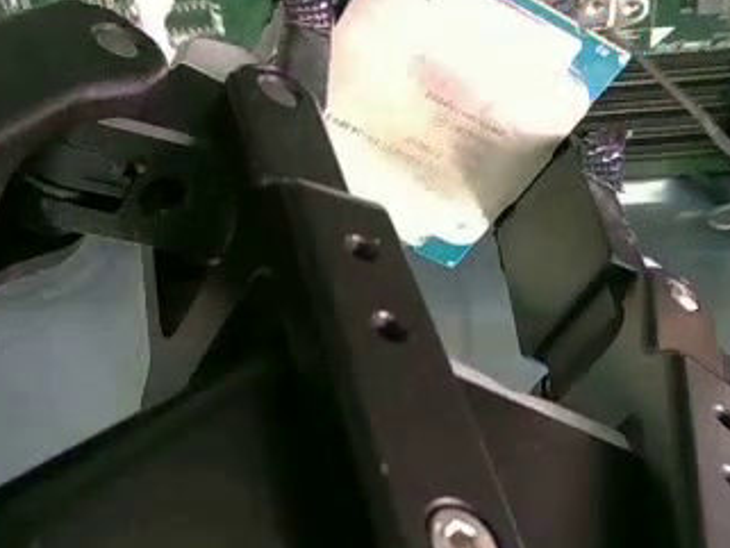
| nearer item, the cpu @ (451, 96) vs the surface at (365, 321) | the surface at (365, 321) |
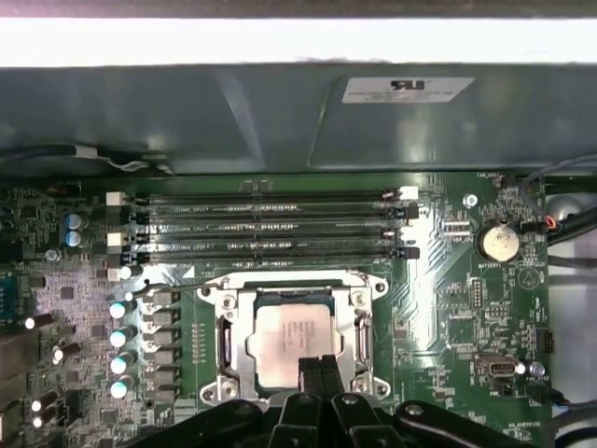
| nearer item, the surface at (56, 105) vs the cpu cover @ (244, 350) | the surface at (56, 105) |
